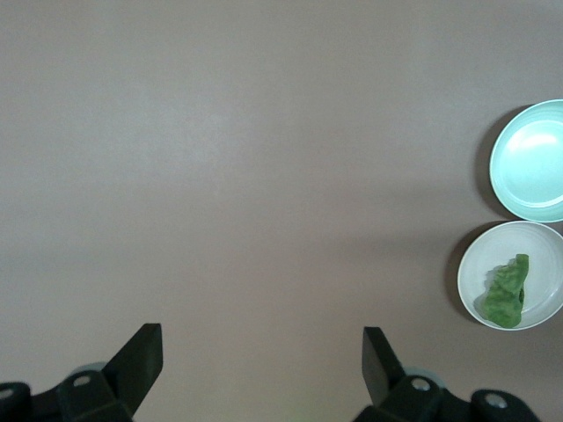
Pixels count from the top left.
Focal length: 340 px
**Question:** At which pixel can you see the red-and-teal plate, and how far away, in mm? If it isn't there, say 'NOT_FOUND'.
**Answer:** NOT_FOUND

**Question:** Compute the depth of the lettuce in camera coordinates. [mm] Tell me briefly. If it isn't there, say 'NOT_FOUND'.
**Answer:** The camera is separated from the lettuce by 575 millimeters.

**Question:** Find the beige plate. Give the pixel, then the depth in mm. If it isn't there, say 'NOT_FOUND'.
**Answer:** (493,246), 597 millimeters

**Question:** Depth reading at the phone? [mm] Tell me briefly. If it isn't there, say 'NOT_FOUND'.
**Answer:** NOT_FOUND

